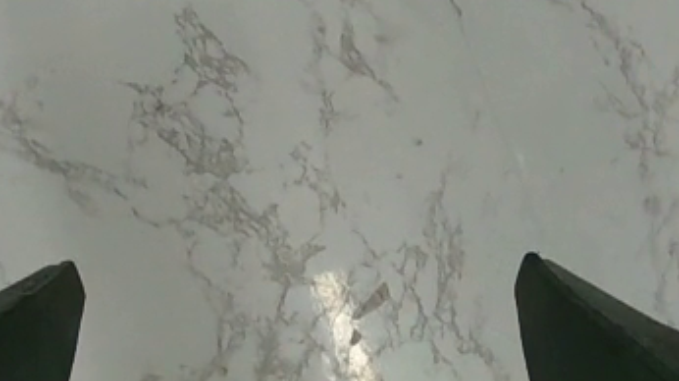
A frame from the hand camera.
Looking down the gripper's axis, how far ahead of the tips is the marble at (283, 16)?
Roughly 10.1 in.

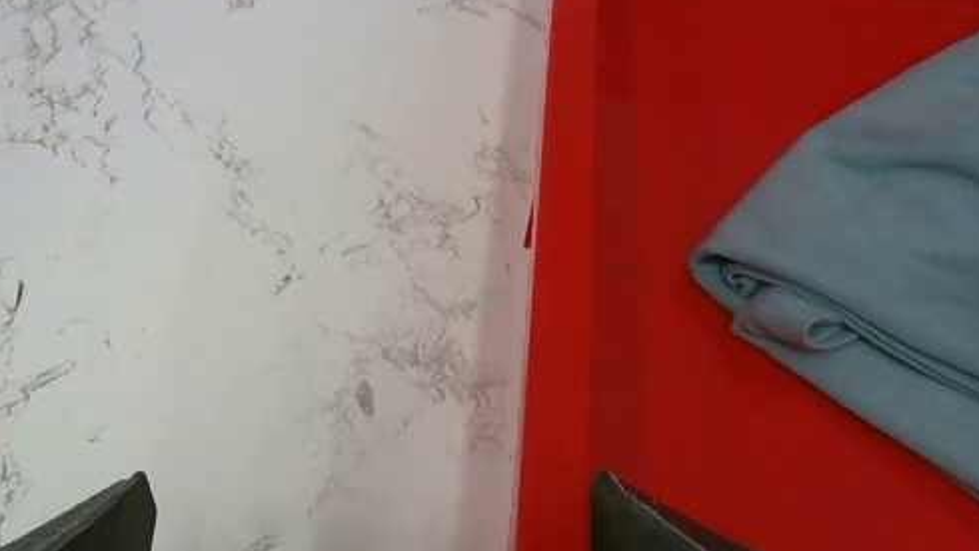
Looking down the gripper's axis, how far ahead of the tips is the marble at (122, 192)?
Roughly 6.7 in.

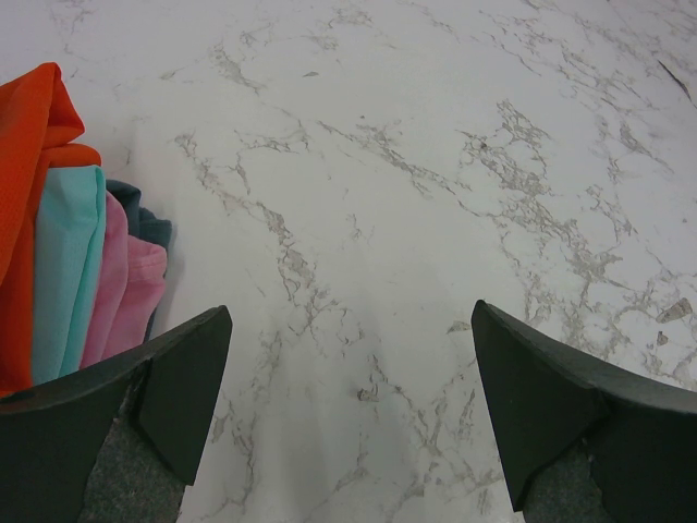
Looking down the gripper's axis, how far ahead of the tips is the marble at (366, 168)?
Roughly 5.9 in.

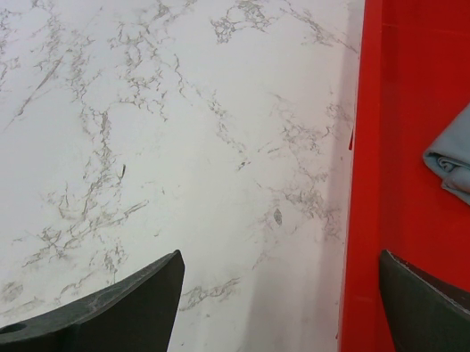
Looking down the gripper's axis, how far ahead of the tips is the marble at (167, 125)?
Roughly 6.7 in.

